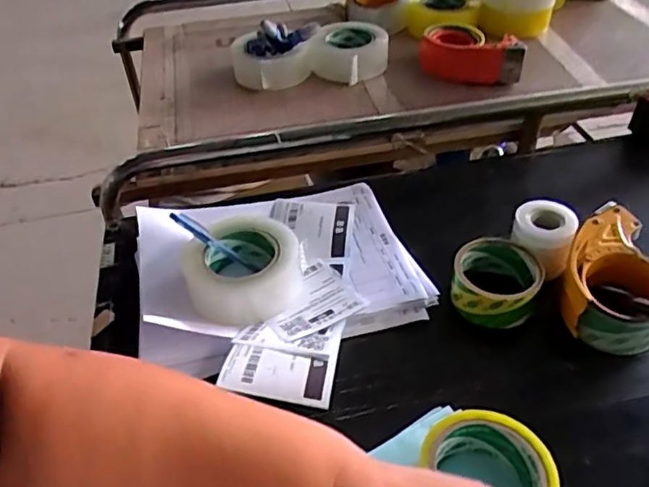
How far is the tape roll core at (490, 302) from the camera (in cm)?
60.1
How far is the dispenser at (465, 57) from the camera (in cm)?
92.7
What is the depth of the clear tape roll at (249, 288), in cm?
62.5
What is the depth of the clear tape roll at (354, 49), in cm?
95.0
